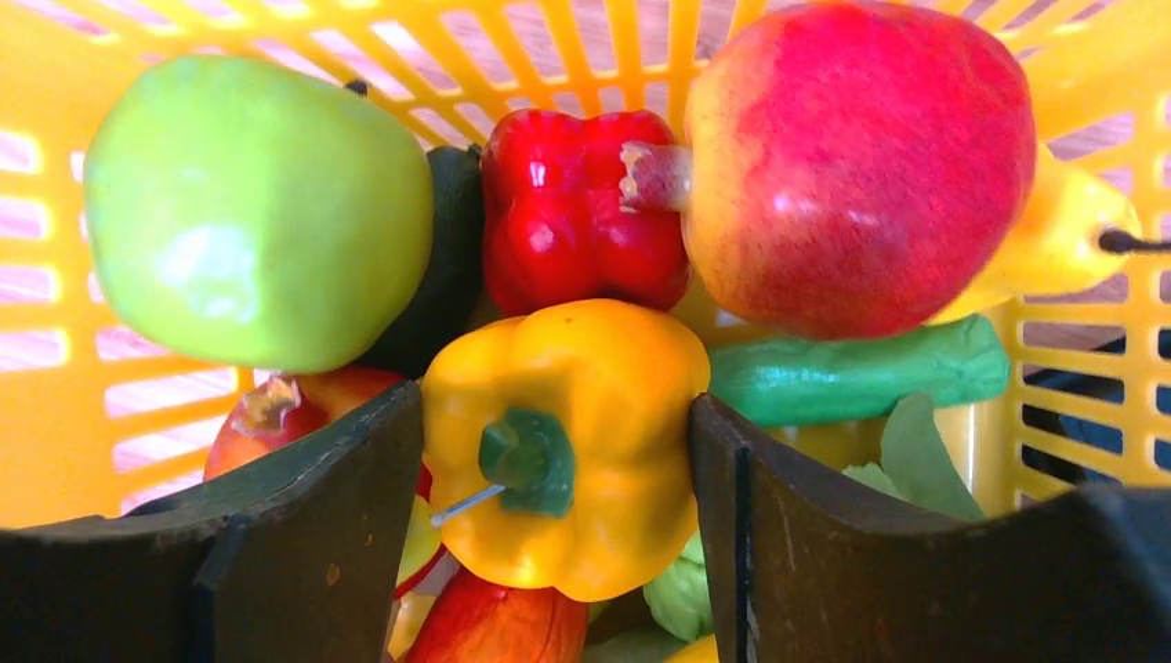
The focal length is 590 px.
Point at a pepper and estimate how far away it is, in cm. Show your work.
Position in the image: (558, 390)
Edges: (548, 586), (572, 302)
Span in pixels = sqrt((572 - 548)^2 + (586 - 302)^2) = 285 px
Actual span ≈ 6.6 cm
Depth = focal length * actual span / span in pixels = 590 * 6.6 / 285 = 13.7 cm
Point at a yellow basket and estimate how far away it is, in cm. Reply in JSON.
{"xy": [115, 406], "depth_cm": 15.2}
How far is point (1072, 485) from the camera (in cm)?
18.3
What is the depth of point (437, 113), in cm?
18.5
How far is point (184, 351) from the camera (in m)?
0.133
